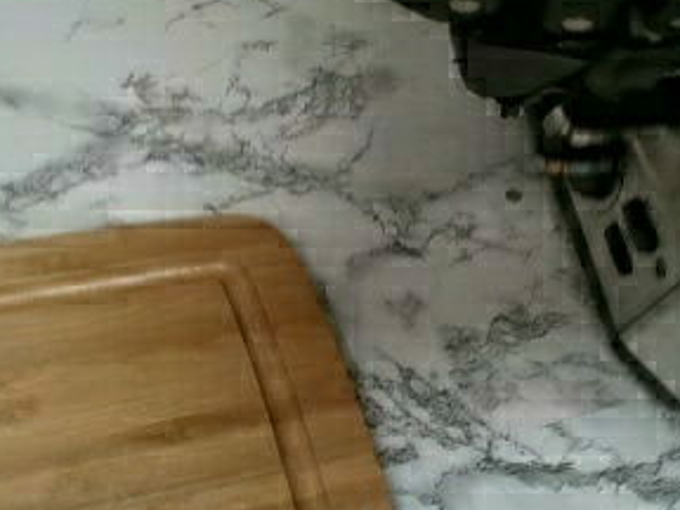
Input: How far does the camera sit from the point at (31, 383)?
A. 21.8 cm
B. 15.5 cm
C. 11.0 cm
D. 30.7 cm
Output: A
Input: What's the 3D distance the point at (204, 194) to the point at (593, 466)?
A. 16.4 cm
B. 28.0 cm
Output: A
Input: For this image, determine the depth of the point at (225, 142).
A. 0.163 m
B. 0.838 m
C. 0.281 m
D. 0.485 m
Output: C
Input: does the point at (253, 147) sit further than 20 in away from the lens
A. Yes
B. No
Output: B
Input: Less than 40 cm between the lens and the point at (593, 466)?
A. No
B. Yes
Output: B
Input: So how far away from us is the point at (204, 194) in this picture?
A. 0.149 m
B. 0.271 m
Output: B
